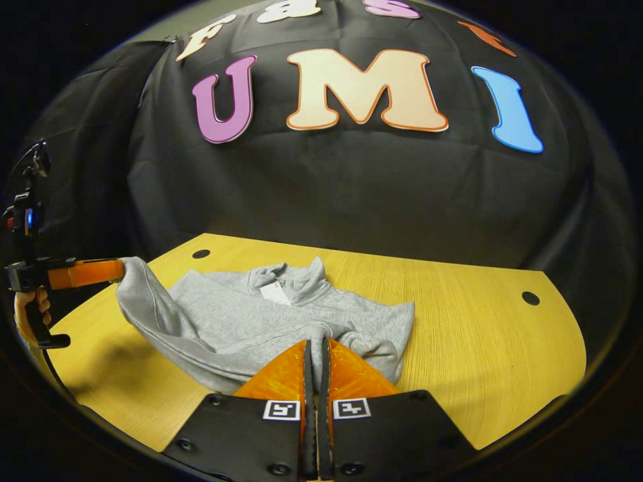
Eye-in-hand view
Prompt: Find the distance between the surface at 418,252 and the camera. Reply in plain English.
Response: I'd estimate 496 millimetres.

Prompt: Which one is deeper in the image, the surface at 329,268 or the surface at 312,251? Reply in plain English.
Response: That's the surface at 312,251.

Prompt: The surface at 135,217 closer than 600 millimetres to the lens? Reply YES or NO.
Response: NO

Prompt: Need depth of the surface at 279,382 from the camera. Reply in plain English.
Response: The camera is 83 millimetres from the surface at 279,382.

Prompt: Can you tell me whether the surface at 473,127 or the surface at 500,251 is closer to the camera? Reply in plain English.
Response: I'd say the surface at 473,127.

